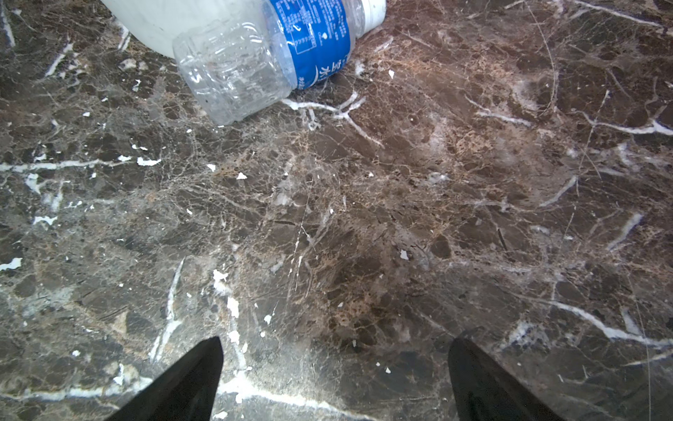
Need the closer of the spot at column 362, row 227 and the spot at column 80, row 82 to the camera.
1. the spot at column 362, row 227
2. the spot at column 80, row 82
1. the spot at column 362, row 227
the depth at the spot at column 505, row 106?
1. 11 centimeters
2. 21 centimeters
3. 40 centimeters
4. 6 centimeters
2. 21 centimeters
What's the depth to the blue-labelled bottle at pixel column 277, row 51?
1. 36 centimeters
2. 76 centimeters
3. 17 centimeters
3. 17 centimeters
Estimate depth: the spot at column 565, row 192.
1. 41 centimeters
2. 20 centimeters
2. 20 centimeters
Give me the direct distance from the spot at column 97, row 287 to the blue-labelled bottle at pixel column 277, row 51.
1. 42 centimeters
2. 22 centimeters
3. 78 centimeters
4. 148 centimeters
2. 22 centimeters
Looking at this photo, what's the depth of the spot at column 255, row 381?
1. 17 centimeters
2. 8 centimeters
1. 17 centimeters
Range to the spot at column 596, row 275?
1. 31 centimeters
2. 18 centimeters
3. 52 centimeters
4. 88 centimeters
2. 18 centimeters
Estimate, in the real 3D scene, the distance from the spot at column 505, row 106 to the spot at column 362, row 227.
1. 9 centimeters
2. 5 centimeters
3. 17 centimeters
3. 17 centimeters
